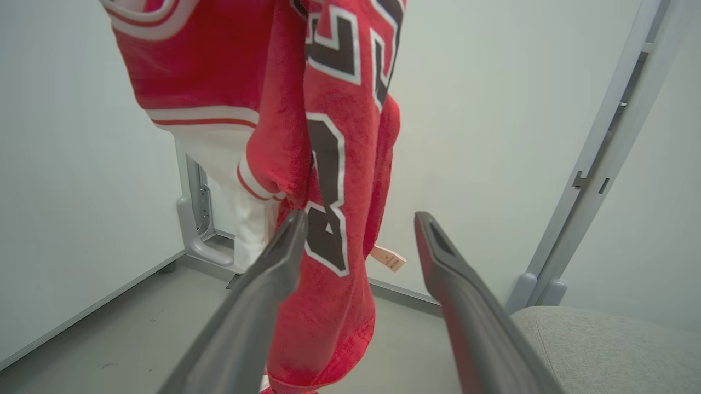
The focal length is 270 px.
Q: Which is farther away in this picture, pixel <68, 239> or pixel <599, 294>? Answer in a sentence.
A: Between pixel <68, 239> and pixel <599, 294>, the object deeper in the scene is pixel <599, 294>.
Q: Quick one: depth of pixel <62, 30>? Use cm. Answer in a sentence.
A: The camera depth at pixel <62, 30> is 42.3 centimetres.
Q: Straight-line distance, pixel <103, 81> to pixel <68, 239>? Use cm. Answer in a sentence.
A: Measured point to point, pixel <103, 81> and pixel <68, 239> are 32.1 centimetres apart.
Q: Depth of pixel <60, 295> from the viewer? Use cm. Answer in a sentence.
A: Pixel <60, 295> lies at roughly 51.5 centimetres from the camera.
